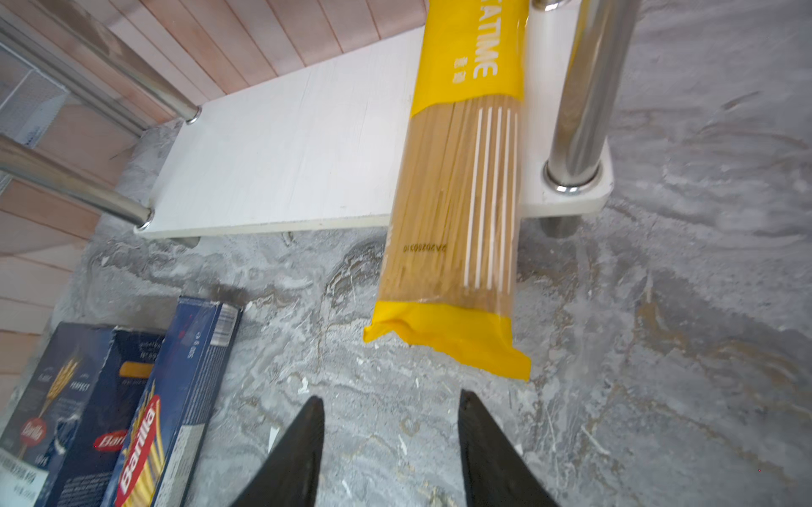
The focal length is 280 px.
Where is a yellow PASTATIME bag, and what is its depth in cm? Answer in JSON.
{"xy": [444, 303], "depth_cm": 15.1}
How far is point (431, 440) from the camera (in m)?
0.21
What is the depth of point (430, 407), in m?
0.22
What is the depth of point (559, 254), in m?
0.22
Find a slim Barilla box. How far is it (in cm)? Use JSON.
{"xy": [165, 435], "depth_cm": 26.1}
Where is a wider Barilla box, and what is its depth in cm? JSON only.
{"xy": [69, 423], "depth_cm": 26.4}
